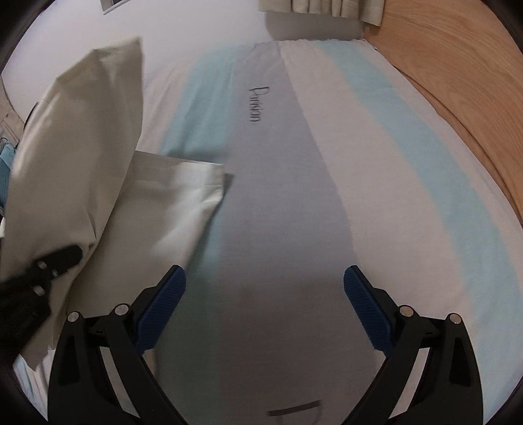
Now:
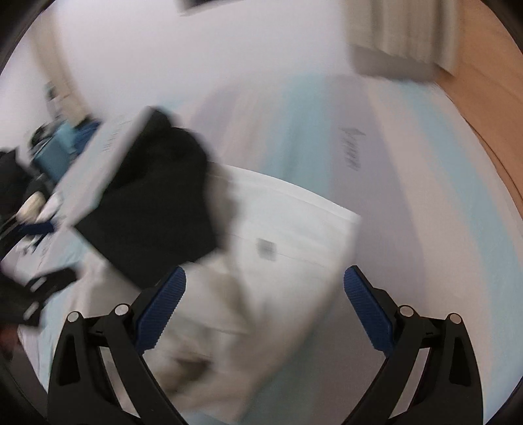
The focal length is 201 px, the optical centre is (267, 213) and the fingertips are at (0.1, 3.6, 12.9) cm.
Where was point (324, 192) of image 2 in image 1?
[221, 148]
